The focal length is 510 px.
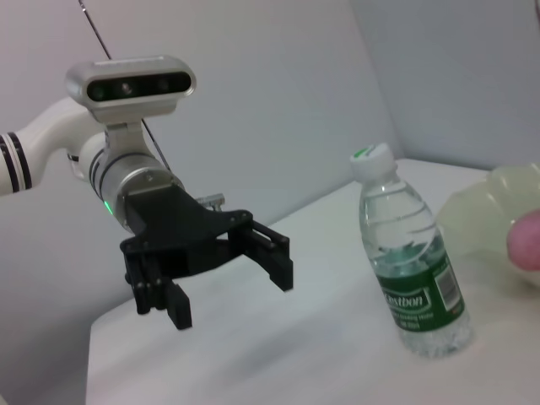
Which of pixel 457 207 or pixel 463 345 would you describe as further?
pixel 457 207

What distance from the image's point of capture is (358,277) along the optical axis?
1.938 feet

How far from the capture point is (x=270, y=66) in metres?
0.83

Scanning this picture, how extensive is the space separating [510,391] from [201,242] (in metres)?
0.24

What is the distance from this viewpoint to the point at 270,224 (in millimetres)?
892

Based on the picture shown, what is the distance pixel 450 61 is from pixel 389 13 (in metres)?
0.13

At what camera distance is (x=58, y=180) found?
76.8 centimetres

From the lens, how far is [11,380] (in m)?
0.80

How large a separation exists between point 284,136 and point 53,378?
542 millimetres

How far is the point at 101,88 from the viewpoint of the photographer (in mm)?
367

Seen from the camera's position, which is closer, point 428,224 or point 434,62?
point 428,224

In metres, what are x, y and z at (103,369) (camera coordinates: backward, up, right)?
(-0.639, -0.206, -0.213)

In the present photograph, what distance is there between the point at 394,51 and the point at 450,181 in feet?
0.73

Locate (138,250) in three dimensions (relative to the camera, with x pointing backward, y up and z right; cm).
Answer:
(-33.4, -3.0, -8.9)

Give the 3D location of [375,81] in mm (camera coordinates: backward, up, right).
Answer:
(-897, 214, 175)

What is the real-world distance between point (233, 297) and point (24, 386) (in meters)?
0.40

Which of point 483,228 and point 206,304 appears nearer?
point 483,228

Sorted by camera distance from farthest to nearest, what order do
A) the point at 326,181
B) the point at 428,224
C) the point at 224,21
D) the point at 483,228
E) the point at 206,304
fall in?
1. the point at 326,181
2. the point at 224,21
3. the point at 206,304
4. the point at 483,228
5. the point at 428,224

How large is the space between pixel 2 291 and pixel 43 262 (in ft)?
0.23

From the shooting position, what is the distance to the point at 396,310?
0.41 metres

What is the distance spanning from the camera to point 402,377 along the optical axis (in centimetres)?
41.1

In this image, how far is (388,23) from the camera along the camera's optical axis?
2.535ft

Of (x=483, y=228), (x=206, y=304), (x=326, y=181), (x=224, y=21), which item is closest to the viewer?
(x=483, y=228)
